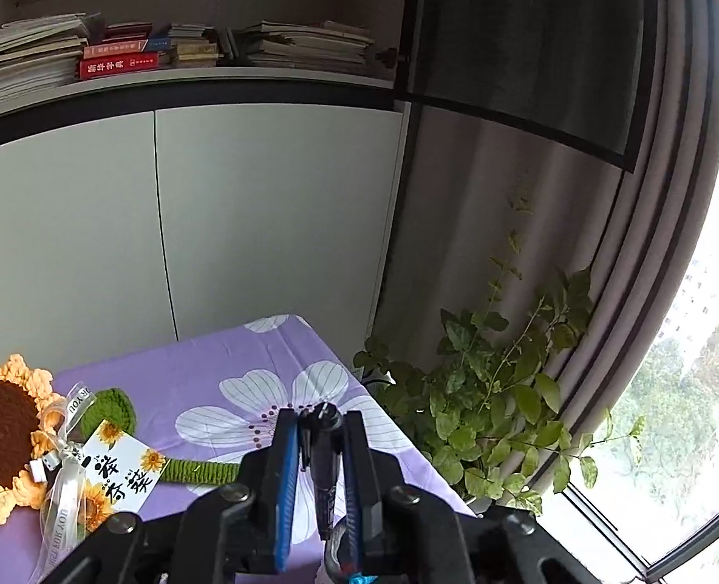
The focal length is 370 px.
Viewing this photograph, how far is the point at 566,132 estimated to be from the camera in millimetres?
519

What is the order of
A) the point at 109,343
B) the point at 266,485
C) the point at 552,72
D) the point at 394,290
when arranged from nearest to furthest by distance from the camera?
the point at 266,485 → the point at 552,72 → the point at 109,343 → the point at 394,290

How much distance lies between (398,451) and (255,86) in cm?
62.7

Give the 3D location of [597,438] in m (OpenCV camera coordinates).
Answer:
(0.502, 0.284, 0.612)

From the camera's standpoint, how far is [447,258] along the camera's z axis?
0.872 m

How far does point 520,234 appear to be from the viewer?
0.692 meters

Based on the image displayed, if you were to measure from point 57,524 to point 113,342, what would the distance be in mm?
500

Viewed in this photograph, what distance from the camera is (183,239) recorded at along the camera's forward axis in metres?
0.627

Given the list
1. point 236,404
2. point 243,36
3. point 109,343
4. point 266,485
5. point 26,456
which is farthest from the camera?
point 243,36

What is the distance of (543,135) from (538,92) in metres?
0.079

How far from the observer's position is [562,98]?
50.3 cm

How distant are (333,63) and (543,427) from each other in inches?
36.16

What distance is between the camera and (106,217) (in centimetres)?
51.3

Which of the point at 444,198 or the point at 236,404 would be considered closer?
the point at 236,404

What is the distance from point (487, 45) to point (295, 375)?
682 millimetres

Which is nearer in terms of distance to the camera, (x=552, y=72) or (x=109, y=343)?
(x=552, y=72)

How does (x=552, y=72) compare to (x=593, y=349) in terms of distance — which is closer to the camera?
(x=552, y=72)

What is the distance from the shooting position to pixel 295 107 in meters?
0.630

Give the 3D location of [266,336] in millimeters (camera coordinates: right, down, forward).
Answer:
(-135, 64, 531)

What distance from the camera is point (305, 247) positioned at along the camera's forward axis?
814 millimetres

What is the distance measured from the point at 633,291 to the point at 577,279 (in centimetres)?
11.7

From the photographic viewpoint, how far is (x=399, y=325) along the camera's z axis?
3.500 ft

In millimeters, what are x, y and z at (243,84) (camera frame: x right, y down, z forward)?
(-195, -375, 568)
